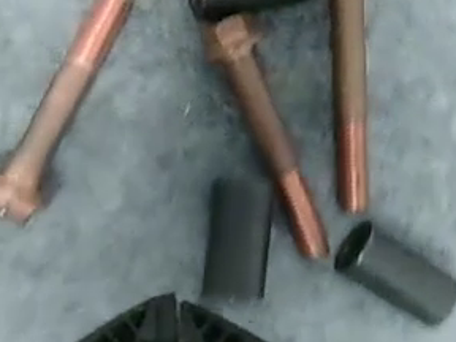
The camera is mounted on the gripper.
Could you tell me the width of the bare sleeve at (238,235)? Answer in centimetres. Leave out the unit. 1.5
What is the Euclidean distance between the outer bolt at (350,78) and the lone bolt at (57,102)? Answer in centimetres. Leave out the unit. 7.3
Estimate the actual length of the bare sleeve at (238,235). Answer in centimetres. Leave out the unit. 3.2
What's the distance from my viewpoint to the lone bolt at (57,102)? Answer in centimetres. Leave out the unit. 17.0
